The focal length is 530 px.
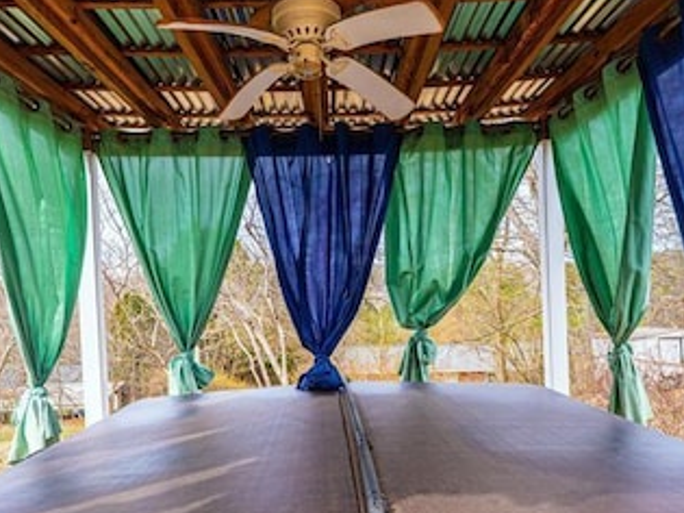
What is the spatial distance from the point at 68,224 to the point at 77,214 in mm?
115

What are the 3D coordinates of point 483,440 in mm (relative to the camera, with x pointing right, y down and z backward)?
(485, 639, -1790)

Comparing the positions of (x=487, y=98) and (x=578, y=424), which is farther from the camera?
(x=487, y=98)

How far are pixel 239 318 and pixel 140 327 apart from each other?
1.00 metres

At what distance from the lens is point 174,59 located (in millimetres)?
3079

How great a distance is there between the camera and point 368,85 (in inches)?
100

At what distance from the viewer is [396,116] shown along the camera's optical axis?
2.87 m

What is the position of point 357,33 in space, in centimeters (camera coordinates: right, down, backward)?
(6, -85, -213)

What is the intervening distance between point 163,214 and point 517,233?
10.8 ft

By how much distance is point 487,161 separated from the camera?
3970mm

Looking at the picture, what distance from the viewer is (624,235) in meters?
3.11

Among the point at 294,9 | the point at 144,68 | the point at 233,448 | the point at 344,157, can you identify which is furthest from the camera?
the point at 344,157

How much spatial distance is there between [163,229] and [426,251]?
1.91m

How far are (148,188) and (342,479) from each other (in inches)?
121

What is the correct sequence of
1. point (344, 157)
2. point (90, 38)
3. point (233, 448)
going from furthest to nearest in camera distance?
1. point (344, 157)
2. point (90, 38)
3. point (233, 448)

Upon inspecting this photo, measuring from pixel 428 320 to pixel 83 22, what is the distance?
2.72 m

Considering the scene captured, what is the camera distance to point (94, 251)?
385 cm

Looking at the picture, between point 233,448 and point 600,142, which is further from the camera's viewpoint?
point 600,142

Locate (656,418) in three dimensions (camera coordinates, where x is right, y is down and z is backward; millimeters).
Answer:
(2544, 1326, -4226)

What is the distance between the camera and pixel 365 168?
3.88 meters

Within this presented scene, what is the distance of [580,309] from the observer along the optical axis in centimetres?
481

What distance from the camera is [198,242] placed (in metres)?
3.84
